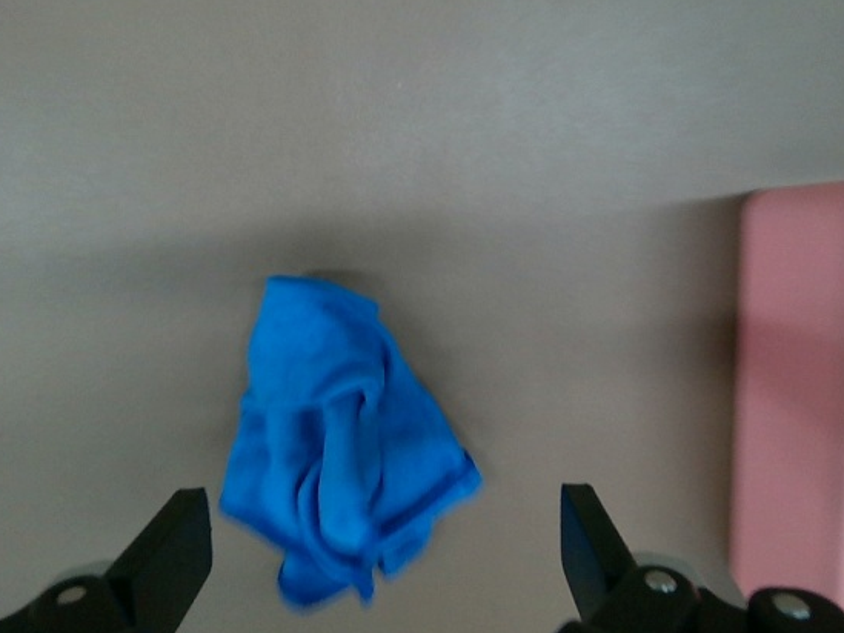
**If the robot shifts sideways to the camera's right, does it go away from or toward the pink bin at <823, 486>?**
Toward

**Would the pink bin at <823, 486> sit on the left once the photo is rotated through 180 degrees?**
Yes

